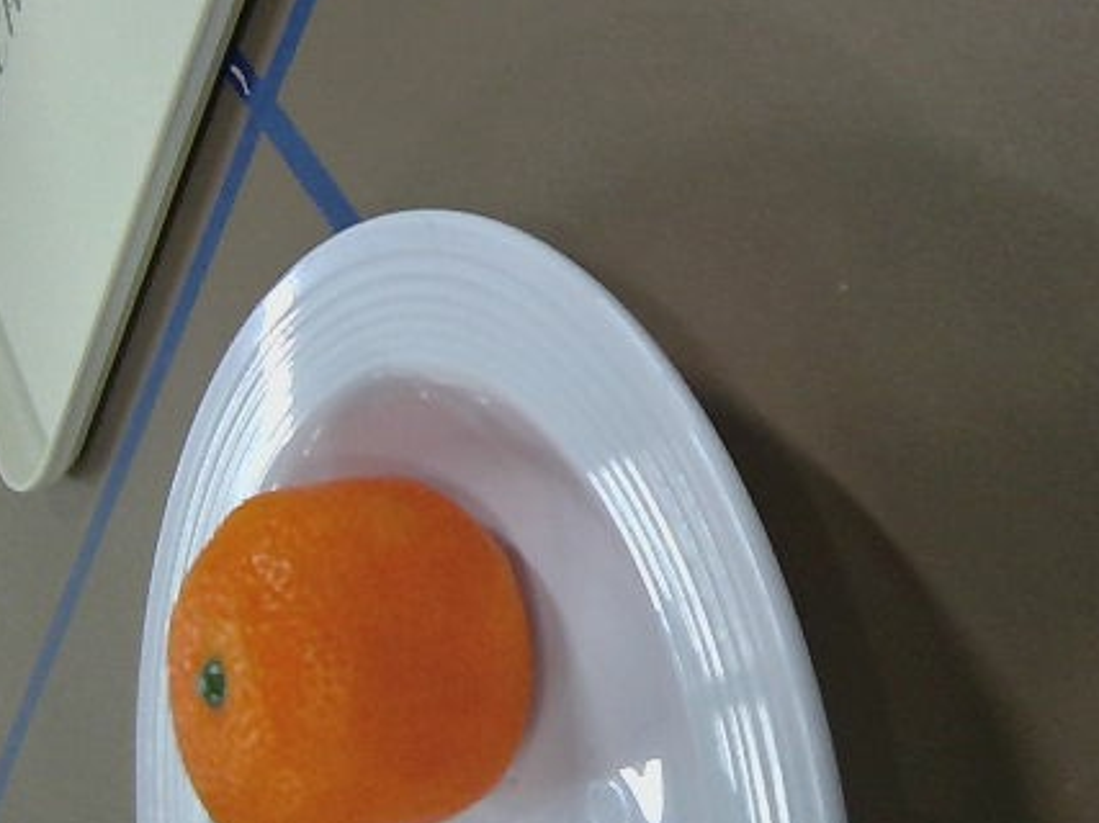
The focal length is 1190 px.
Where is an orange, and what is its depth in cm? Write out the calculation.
Pixel: (346, 639)
Opposite edges: (170, 693), (528, 628)
Size in the image = sqrt((528 - 170)^2 + (693 - 628)^2) = 364 px
Physical size: about 6.0 cm
Depth = focal length * physical size / size in the image = 1190 * 6.0 / 364 = 19.6 cm
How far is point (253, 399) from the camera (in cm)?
25.3
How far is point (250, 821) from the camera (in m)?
0.19
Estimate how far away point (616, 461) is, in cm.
17.5
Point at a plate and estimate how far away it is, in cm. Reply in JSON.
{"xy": [433, 345], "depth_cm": 21.0}
